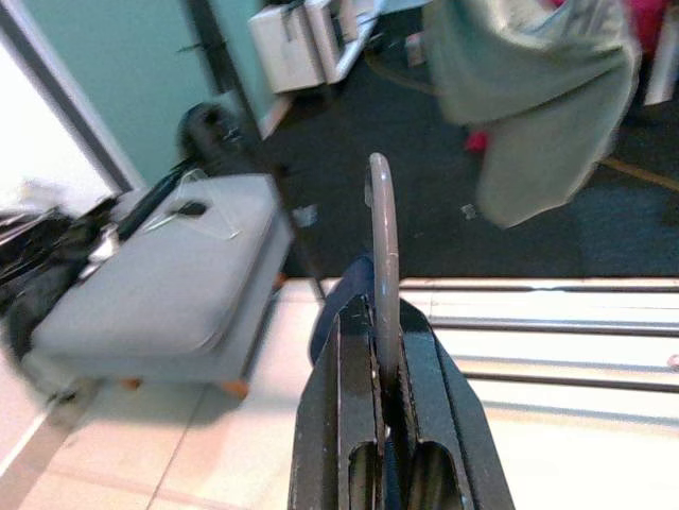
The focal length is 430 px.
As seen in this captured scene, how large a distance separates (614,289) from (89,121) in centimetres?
139.0

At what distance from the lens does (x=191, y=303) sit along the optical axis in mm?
826

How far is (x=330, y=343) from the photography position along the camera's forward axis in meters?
0.08

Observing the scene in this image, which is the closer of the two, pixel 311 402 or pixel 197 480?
pixel 311 402

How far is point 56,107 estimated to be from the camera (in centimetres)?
108.9

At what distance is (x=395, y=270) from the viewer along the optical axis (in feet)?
0.27

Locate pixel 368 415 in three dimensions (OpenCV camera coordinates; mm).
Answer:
(5, 26, 68)

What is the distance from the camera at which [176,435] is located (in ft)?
3.32

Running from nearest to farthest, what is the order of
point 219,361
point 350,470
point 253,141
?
point 350,470, point 253,141, point 219,361

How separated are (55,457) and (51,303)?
0.45 m

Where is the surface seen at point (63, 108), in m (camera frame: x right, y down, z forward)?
(-0.715, -0.364, 1.103)

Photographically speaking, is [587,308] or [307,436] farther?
[587,308]

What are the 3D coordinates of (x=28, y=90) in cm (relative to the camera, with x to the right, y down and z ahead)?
(-75.0, -38.2, 102.8)

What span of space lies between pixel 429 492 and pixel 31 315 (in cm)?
102.6

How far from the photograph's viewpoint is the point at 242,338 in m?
0.93

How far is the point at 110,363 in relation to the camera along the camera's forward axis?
2.974 feet

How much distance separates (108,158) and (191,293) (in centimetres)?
63.0

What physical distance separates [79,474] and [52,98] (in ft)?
3.02

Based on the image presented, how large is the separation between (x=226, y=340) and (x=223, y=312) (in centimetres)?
7.0

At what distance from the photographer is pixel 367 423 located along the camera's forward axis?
0.219 ft

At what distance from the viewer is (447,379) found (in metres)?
0.07

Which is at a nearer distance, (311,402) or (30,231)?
(311,402)

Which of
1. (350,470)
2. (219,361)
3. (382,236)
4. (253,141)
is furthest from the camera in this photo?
(219,361)
